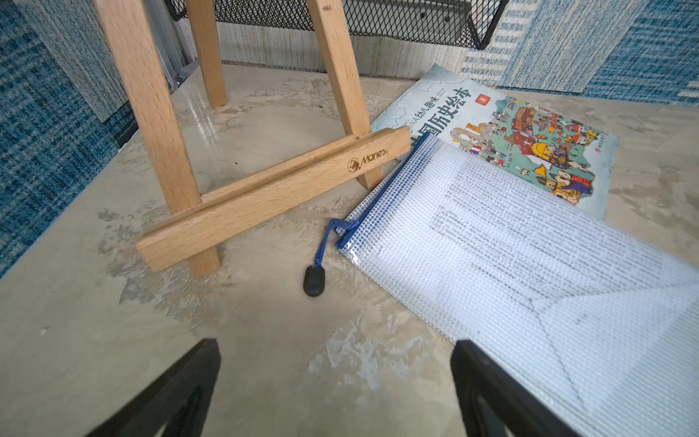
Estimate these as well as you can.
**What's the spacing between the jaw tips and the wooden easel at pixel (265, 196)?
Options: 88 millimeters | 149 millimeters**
88 millimeters

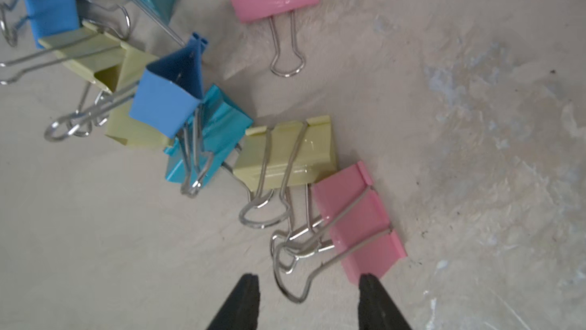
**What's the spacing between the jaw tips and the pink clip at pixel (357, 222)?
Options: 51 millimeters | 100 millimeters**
51 millimeters

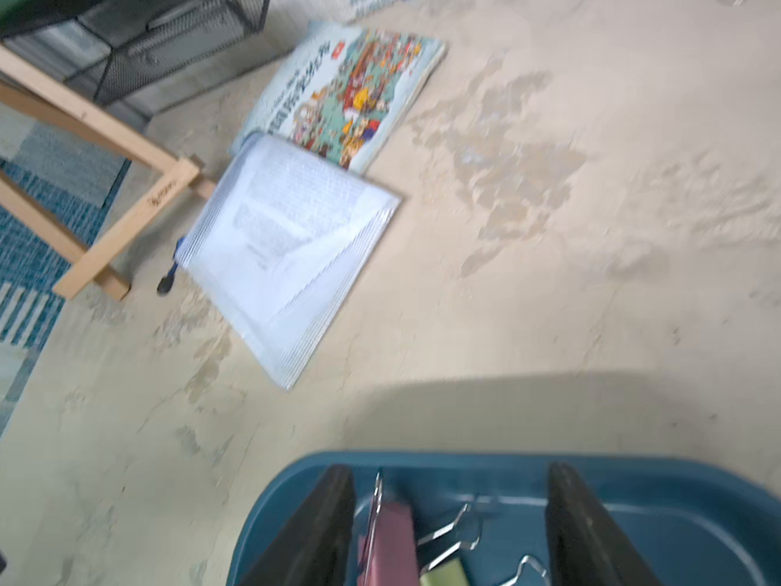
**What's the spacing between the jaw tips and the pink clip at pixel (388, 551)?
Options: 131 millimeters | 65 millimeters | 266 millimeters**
131 millimeters

